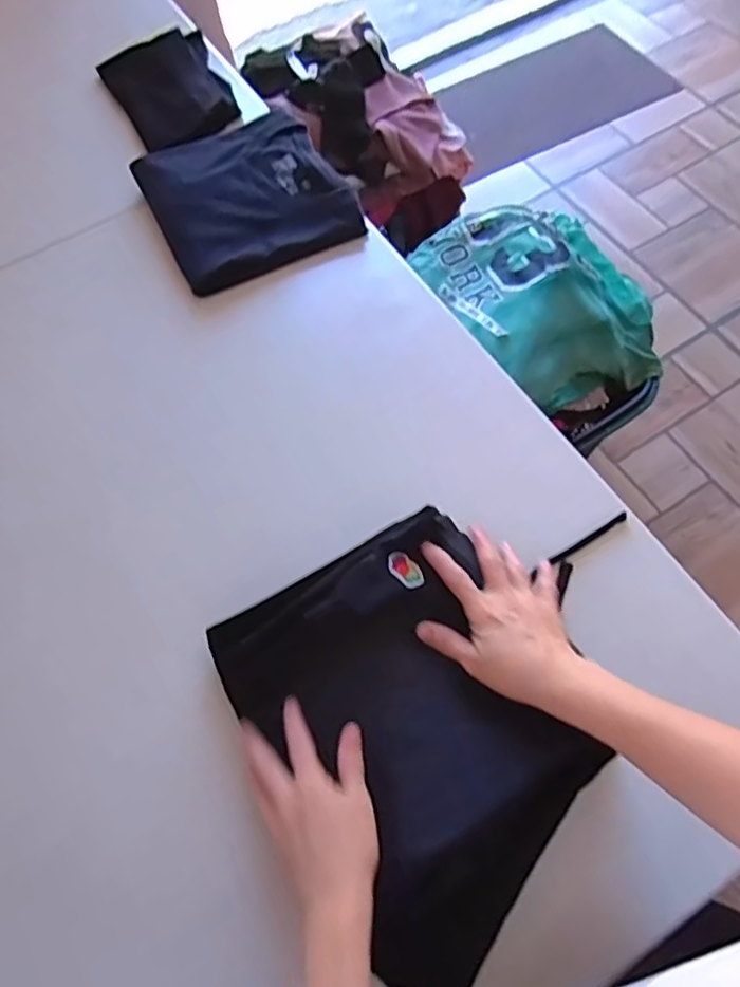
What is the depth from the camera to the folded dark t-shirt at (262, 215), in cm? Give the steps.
Opposite edges: (173, 255), (350, 185)
True size across the view: about 23.1 cm
Apparent size = sqrt((350 - 173)^2 + (255 - 185)^2) = 190 px
Focal length: about 630 px
Distance = focal length * true size / apparent size = 630 * 23.1 / 190 = 76.6 cm
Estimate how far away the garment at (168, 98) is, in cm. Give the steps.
Opposite edges: (143, 42), (197, 140)
True size across the view: about 15.4 cm
Apparent size = sqrt((197 - 143)^2 + (140 - 42)^2) = 112 px
Distance = focal length * true size / apparent size = 630 * 15.4 / 112 = 86.6 cm
